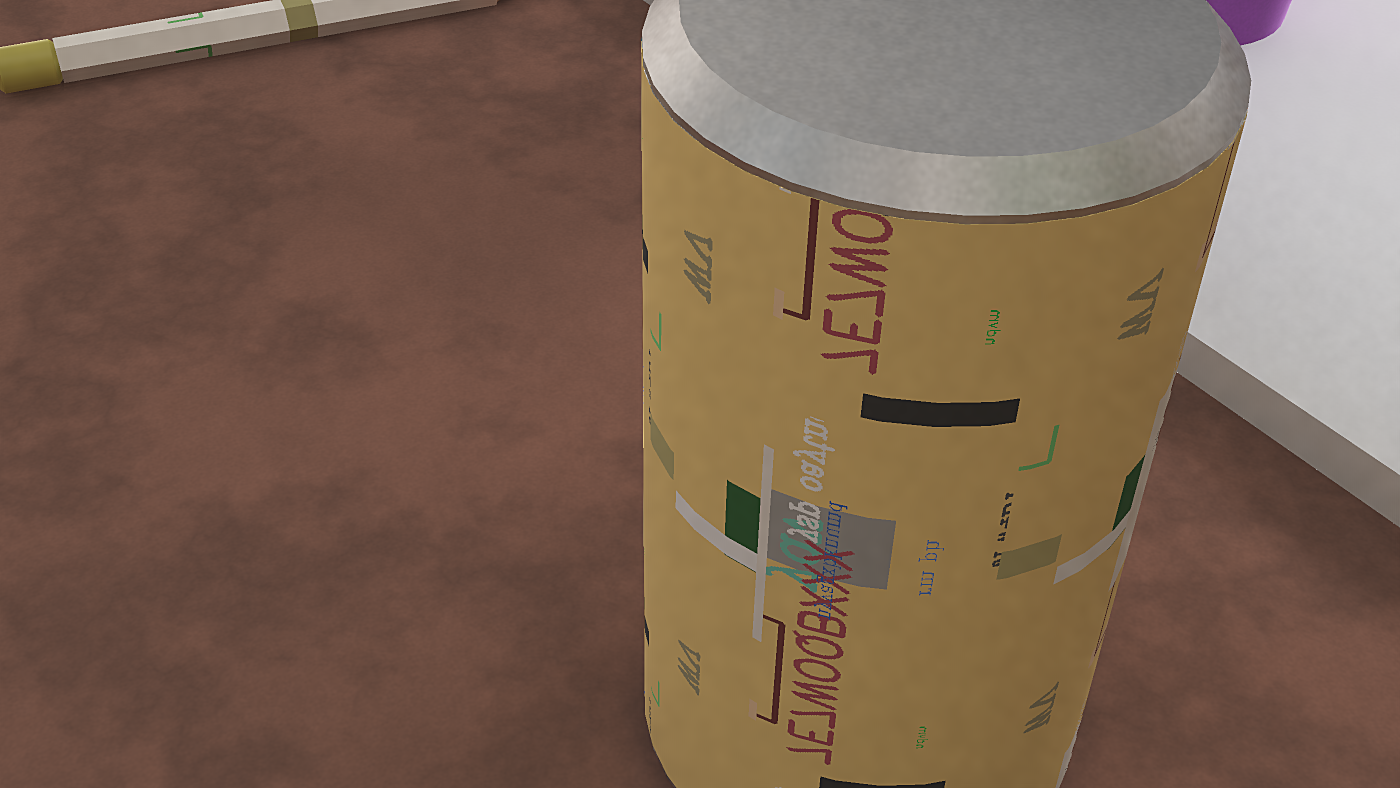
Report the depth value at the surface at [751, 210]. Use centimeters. The camera is 16.5 centimeters from the surface at [751, 210].
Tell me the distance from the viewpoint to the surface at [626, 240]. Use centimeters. I'd say 35.3 centimeters.
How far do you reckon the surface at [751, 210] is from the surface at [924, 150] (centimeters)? roughly 1.9 centimeters
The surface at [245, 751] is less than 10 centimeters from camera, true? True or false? False
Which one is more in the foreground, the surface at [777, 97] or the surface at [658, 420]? The surface at [777, 97] is nearer.
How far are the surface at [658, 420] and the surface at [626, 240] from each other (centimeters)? Roughly 15.5 centimeters.
